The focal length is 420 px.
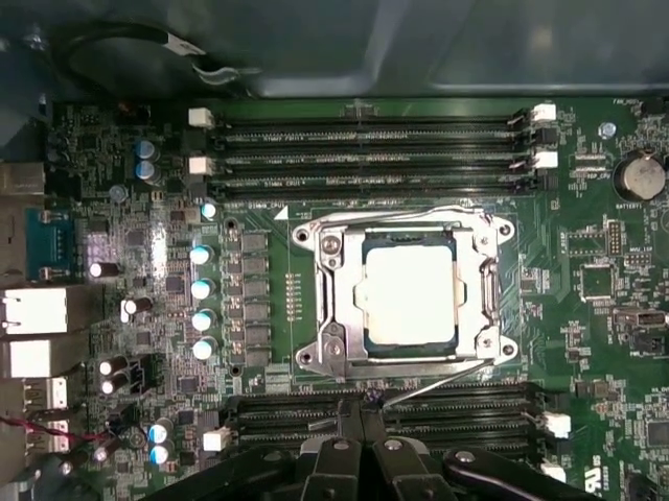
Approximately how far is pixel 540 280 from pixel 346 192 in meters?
0.101

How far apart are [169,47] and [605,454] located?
25.9 centimetres

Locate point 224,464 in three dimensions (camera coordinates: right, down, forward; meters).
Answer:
(-0.026, 0.051, 0.100)

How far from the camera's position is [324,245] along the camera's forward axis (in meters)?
0.185

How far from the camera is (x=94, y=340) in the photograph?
0.186 metres

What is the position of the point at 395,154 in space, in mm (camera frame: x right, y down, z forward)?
(29, -47, 192)

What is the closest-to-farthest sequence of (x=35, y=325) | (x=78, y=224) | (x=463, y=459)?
(x=463, y=459) < (x=35, y=325) < (x=78, y=224)

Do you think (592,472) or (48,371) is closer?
(48,371)

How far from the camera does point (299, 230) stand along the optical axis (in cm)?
19.0

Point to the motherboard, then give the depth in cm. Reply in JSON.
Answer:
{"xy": [584, 282], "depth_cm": 19.7}

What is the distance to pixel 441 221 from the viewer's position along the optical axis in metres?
0.190

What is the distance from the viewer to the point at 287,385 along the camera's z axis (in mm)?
190

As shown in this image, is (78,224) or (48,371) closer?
(48,371)

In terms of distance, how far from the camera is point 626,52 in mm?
161

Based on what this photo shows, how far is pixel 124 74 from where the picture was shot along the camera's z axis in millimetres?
162

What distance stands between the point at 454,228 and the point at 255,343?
10.4cm

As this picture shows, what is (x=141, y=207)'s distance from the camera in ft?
0.614

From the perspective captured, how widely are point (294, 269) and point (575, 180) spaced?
141mm
